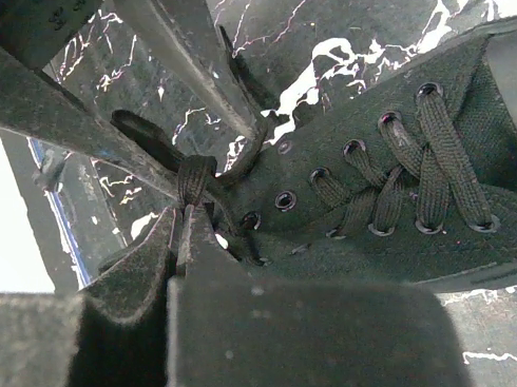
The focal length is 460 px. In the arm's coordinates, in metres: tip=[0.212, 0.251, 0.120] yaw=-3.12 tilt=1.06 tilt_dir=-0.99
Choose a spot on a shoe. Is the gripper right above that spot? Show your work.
Shoe: at (465, 180)
Where the gripper would land: (268, 201)
Offset right in the image ~ 0.070 m
Offset up in the image ~ 0.011 m
Image right, in the arm's axes = (cos(yaw), sin(yaw)) = (cos(-3.12), sin(-3.12)) = (-1.000, -0.022)
Image up, in the arm's axes = (-sin(yaw), cos(yaw)) = (0.022, -1.000)
Move = offset right * image right + offset up * image up = 0.070 * (-1.000, -0.022) + 0.011 * (0.022, -1.000) = (-0.070, -0.013) m
New position = tip + move = (0.212, 0.251) + (-0.070, -0.013) = (0.142, 0.238) m
Length of the move = sqrt((-0.070)**2 + (-0.013)**2) = 0.071 m
Lined up (within 0.02 m)? 0.071 >= 0.02, so no
